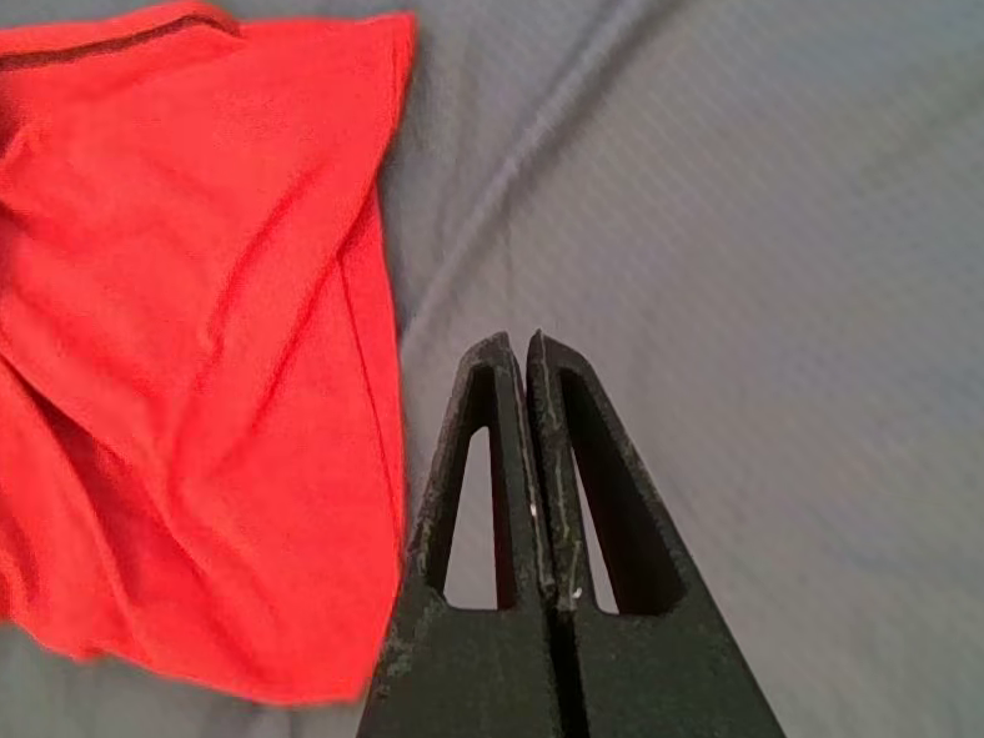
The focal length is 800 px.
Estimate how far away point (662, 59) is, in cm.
31.5
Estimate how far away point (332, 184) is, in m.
0.337
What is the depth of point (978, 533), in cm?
25.2
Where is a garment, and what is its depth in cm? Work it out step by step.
Location: (78, 412)
Edges: (53, 649), (127, 15)
Size in the image = sqrt((127 - 53)^2 + (649 - 15)^2) = 638 px
Actual size: about 30.2 cm
Depth = focal length * actual size / size in the image = 800 * 30.2 / 638 = 37.9 cm
